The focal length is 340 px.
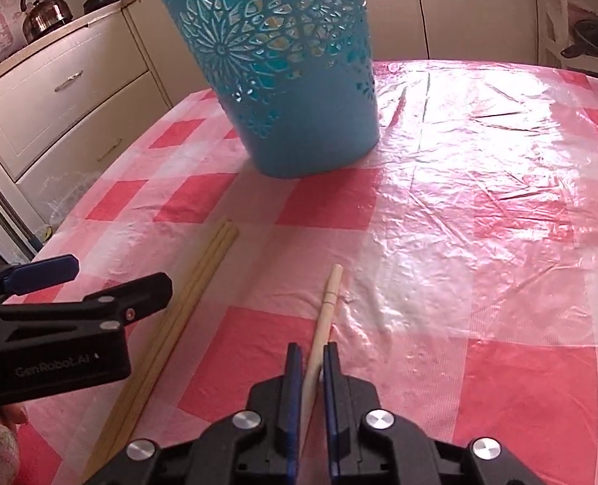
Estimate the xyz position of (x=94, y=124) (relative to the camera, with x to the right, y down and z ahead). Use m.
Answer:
(-0.771, -0.461, 1.063)

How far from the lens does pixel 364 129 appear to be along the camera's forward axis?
8.38 inches

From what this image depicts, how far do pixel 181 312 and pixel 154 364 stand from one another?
0.03 meters

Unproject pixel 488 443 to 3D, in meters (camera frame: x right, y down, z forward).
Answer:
(0.042, 0.044, 0.058)

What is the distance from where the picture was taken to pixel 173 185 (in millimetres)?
274

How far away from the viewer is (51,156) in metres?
0.91

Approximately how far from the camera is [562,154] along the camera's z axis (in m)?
0.17

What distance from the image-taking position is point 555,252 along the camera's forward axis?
12.5 cm

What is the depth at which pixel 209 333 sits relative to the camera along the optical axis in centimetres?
15.4

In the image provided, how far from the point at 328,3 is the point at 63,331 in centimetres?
18.9

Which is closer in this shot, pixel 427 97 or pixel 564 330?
pixel 564 330

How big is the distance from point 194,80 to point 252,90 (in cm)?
131.8

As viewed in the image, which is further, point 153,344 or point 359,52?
point 359,52

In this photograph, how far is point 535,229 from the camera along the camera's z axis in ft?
0.45

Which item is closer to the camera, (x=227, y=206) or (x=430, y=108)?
(x=227, y=206)

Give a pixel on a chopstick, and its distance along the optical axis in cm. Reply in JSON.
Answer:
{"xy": [324, 311], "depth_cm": 14.3}

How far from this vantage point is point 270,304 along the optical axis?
0.16 metres

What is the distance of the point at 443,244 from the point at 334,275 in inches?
2.14
